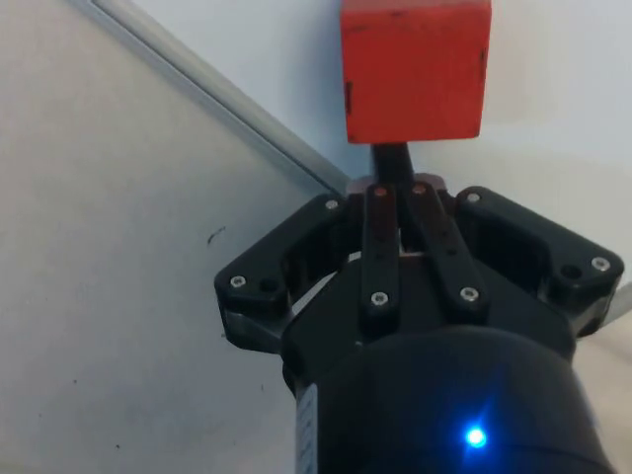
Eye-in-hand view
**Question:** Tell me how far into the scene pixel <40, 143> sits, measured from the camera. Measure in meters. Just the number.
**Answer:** 0.307

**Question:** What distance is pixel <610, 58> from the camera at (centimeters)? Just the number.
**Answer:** 26.0

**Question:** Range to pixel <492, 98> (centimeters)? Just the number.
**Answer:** 27.3

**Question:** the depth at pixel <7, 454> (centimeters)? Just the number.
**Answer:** 46.6

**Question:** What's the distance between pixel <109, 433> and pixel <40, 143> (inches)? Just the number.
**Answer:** 9.2

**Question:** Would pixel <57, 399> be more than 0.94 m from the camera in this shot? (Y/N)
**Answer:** N

